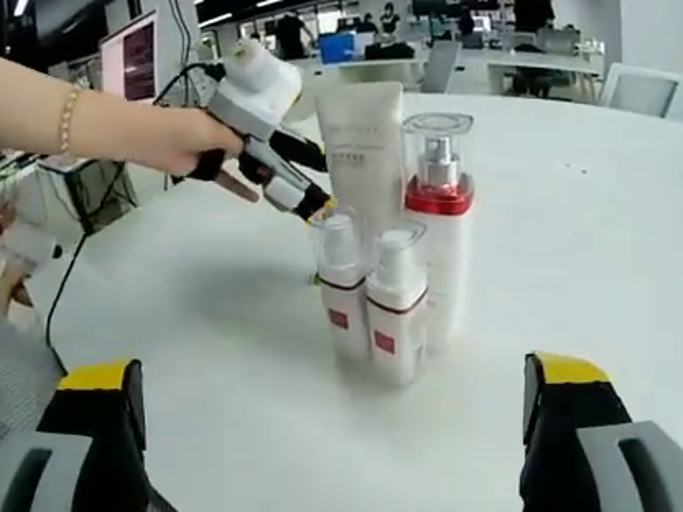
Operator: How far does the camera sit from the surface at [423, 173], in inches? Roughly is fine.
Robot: roughly 7 inches
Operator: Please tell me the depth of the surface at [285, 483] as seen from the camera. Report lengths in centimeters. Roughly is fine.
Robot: roughly 18 centimeters
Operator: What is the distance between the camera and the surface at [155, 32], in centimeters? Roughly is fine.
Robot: roughly 53 centimeters
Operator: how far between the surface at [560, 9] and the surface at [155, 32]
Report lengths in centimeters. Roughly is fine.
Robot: roughly 611 centimeters
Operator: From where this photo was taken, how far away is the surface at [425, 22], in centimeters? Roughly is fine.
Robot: roughly 425 centimeters
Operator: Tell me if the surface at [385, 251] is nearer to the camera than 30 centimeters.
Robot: yes
